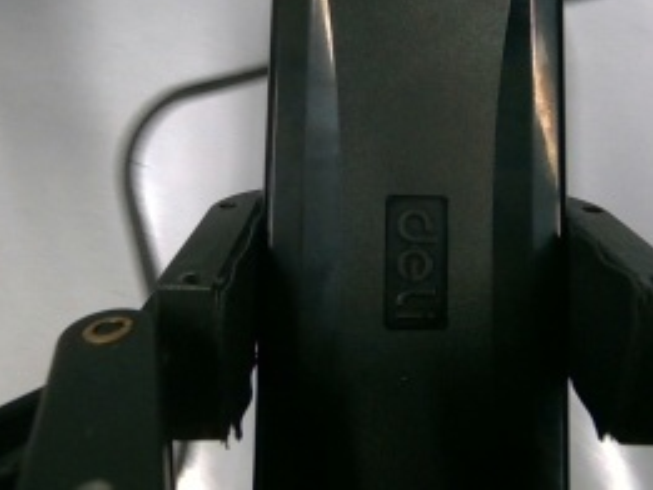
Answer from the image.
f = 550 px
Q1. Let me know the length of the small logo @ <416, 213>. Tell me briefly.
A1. The object referred to as the small logo @ <416, 213> is roughly 1.8 centimetres long.

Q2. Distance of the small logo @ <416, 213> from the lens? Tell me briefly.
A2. In camera coordinates, the small logo @ <416, 213> has a depth of 7.8 centimetres.

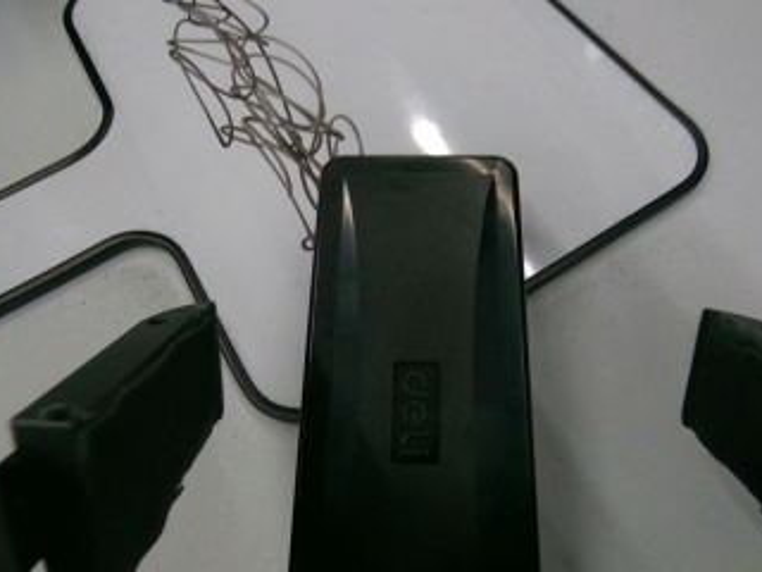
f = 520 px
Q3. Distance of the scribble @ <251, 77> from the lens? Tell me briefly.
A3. In camera coordinates, the scribble @ <251, 77> has a depth of 18.6 centimetres.

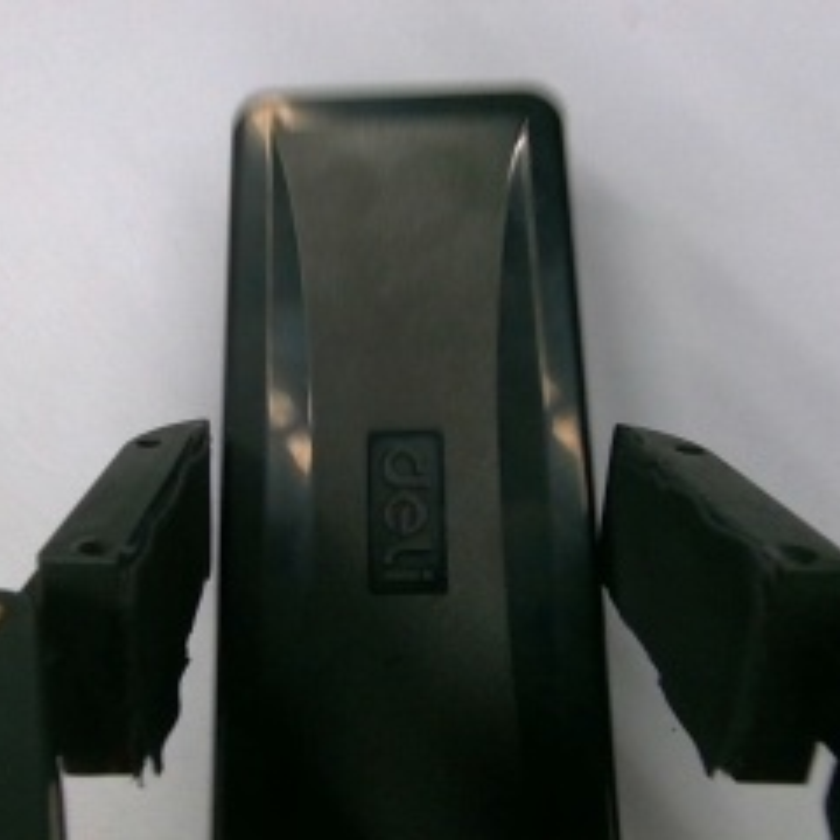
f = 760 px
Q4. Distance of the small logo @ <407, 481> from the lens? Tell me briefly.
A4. In camera coordinates, the small logo @ <407, 481> has a depth of 7.9 centimetres.

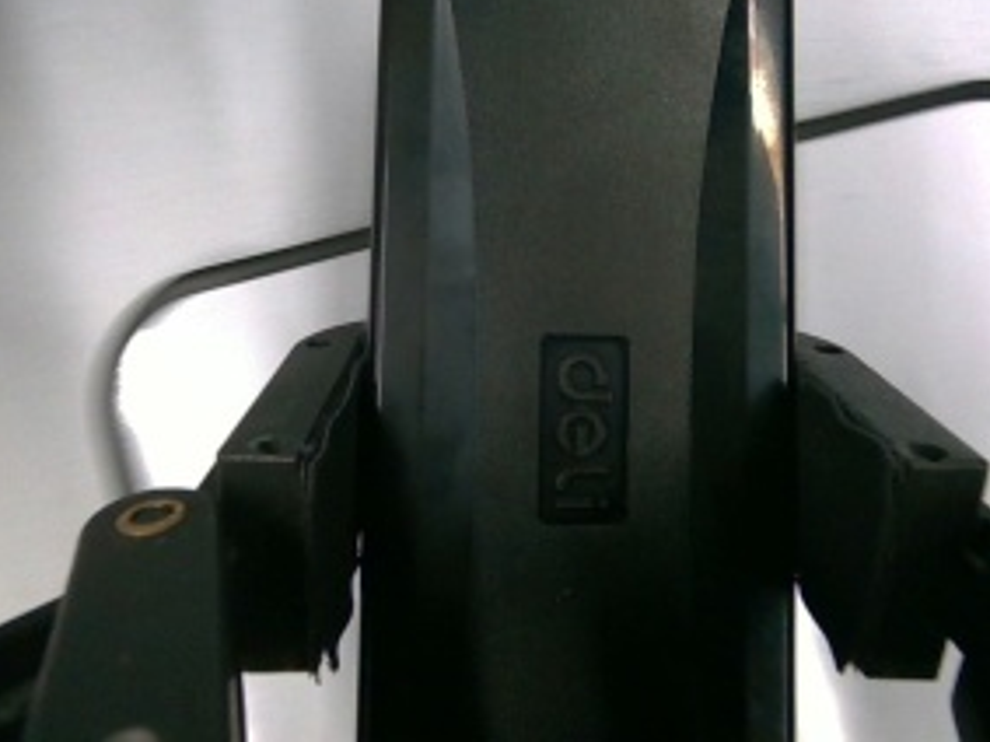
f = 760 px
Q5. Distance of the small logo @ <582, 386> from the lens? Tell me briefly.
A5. In camera coordinates, the small logo @ <582, 386> has a depth of 7.6 centimetres.

